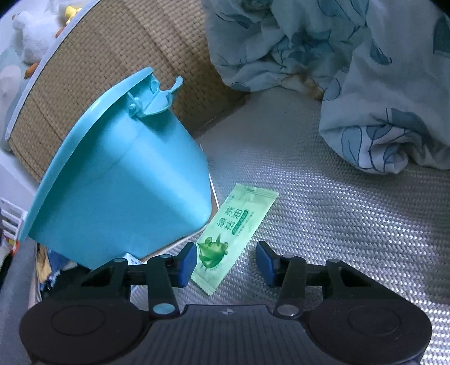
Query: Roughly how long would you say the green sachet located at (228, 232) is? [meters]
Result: About 0.104 m
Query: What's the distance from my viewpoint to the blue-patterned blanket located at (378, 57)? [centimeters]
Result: About 9.4 cm
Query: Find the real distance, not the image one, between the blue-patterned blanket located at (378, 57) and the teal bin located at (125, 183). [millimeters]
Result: About 217 mm
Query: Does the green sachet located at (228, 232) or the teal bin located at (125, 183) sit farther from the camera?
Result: The green sachet
